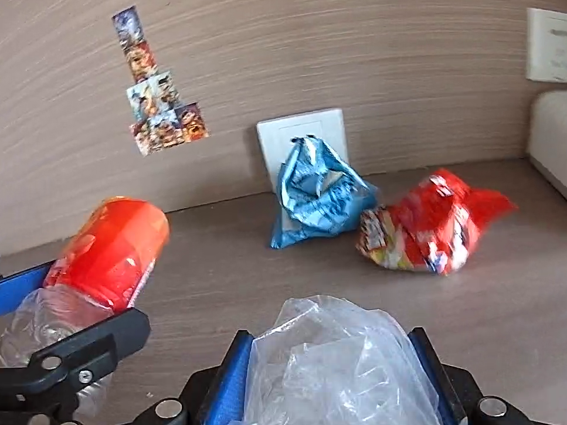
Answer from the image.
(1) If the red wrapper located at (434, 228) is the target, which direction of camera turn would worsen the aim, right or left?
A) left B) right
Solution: A
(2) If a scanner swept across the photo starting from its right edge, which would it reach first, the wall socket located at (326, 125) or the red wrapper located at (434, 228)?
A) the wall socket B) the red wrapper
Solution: B
